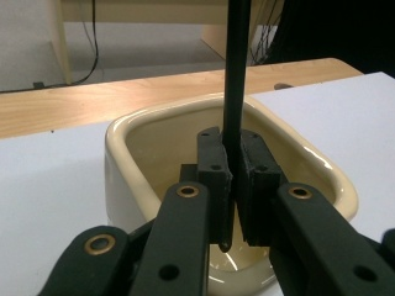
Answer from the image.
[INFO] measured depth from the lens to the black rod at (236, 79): 8.5 cm.
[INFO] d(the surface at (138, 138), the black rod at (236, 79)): 5.2 cm.
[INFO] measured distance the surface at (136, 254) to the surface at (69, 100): 29.7 cm.
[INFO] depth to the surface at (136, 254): 6.4 cm.
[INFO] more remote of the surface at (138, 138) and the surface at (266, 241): The surface at (138, 138).
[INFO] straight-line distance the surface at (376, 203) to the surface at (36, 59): 189.9 cm.
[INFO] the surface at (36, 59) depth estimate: 163.8 cm.
